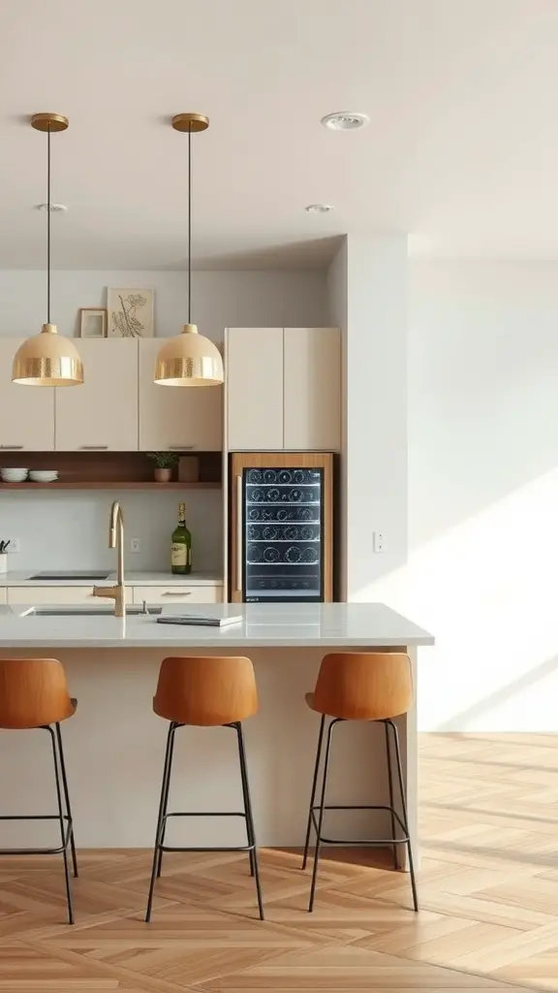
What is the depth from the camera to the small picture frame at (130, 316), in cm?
639.1
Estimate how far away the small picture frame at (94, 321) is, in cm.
637.9
